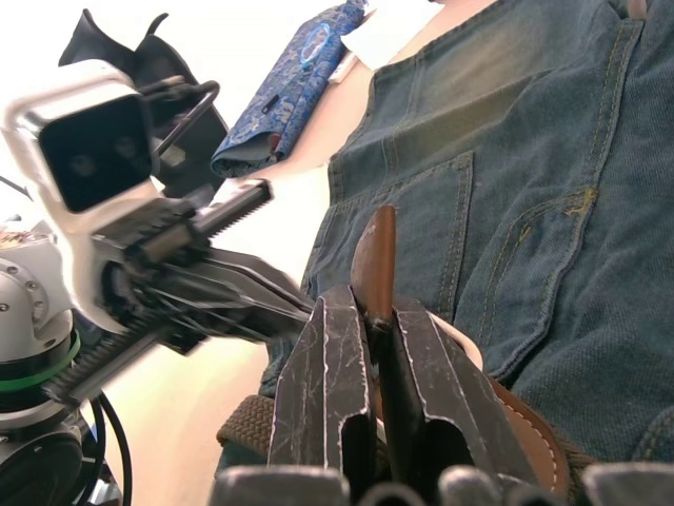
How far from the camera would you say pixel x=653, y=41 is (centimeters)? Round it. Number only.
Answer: 25
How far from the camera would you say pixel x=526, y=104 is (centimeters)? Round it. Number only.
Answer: 30
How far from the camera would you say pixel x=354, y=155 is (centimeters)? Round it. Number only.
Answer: 43
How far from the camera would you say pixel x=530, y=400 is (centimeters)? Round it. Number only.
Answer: 18
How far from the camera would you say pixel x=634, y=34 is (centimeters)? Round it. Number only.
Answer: 27
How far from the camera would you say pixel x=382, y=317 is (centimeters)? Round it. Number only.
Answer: 8
